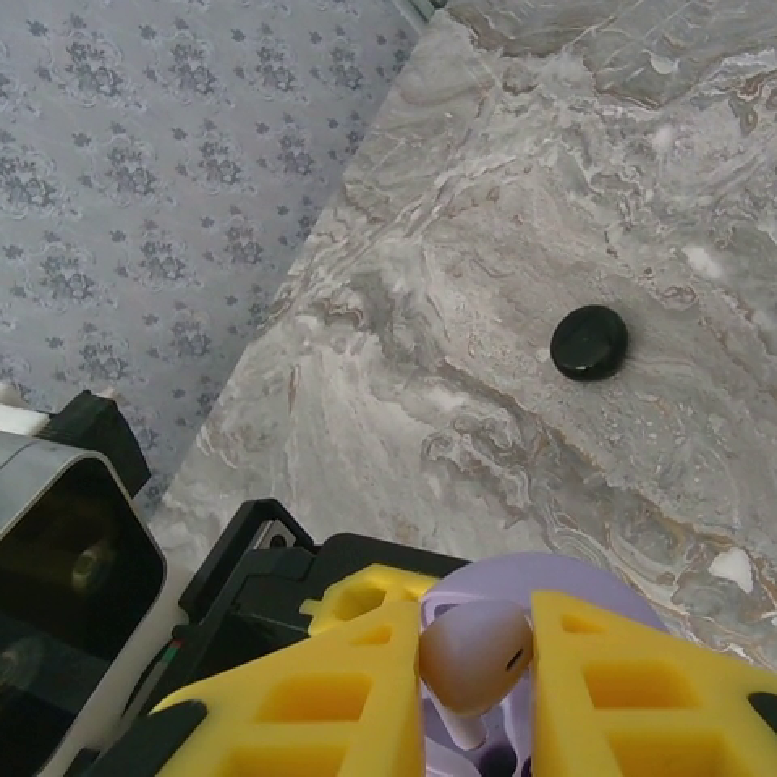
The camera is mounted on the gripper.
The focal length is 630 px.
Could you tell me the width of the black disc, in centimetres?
4.7 centimeters.

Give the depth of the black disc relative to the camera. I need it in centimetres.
38.0 centimeters.

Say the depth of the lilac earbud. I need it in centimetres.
8.2 centimeters.

